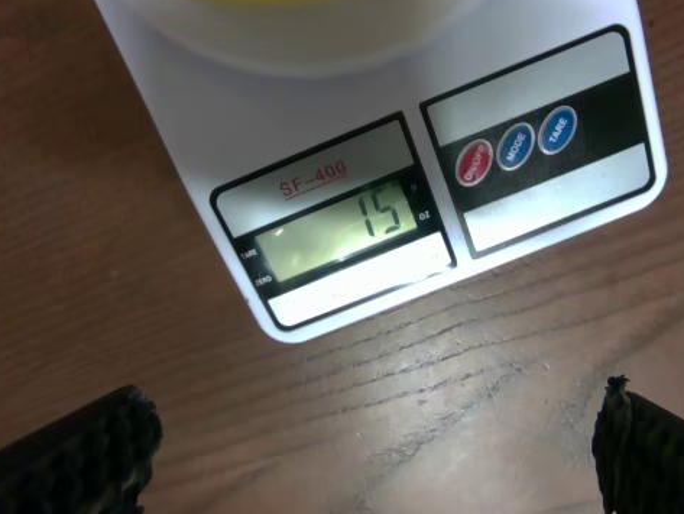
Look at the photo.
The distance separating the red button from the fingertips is 9 cm.
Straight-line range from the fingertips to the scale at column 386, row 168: 8 cm.
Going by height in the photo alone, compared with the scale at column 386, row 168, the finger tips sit lower.
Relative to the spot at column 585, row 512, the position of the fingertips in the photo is higher.
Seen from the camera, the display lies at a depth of 16 cm.
